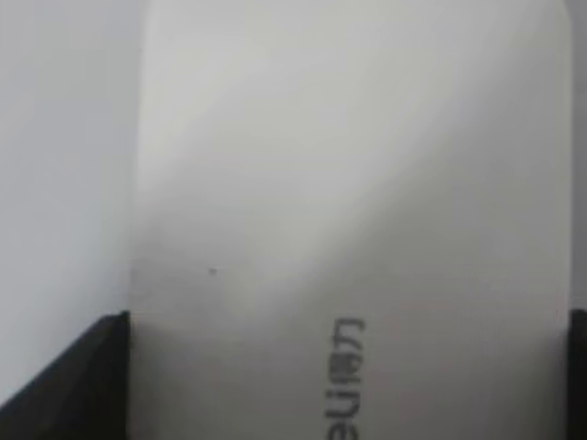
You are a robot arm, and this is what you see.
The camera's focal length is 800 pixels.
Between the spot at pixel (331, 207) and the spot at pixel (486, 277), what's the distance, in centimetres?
The distance is about 2.3 cm.
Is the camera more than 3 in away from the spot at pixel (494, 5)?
yes
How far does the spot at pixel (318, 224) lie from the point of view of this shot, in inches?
4.2 in or so.
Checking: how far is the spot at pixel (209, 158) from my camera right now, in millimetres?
Estimated at 110 mm.
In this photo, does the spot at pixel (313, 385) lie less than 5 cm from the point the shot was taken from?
no
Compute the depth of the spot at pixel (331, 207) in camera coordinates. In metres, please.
That's 0.108 m.
